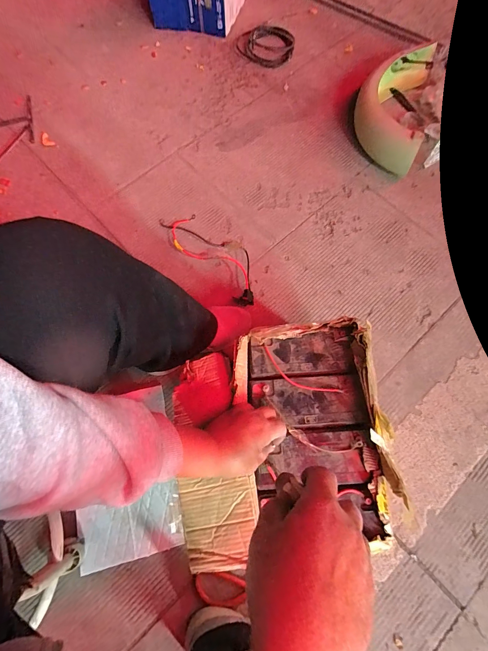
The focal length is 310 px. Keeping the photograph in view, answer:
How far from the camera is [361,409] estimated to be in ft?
1.523

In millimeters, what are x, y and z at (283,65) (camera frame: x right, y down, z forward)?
(125, -821, 969)

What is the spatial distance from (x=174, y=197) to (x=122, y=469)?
701mm

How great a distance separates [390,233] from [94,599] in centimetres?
98.8

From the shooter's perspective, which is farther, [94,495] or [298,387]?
[298,387]

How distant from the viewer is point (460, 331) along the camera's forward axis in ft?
2.270

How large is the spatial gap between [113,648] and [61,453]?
0.552 m

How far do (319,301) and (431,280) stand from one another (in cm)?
27.7

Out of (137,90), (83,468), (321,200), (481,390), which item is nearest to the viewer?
(83,468)

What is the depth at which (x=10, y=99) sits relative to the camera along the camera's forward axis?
0.882 metres

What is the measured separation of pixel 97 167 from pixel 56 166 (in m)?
0.115

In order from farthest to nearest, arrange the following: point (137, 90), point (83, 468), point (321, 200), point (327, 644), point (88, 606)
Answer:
point (137, 90) > point (321, 200) > point (88, 606) > point (83, 468) > point (327, 644)

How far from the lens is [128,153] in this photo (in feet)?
2.740

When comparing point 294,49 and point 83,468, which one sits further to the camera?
point 294,49

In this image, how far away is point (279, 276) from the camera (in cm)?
73.3

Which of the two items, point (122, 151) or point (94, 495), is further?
point (122, 151)

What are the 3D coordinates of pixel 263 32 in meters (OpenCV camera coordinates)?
(0.065, -0.952, 0.995)

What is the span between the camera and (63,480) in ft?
0.769

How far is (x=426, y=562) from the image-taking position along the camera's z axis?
0.560 m

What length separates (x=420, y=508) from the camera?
58.2cm

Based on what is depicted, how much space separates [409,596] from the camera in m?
0.547

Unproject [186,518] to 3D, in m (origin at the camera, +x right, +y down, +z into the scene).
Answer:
(-0.075, 0.250, 0.397)

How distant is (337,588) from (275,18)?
150.5cm
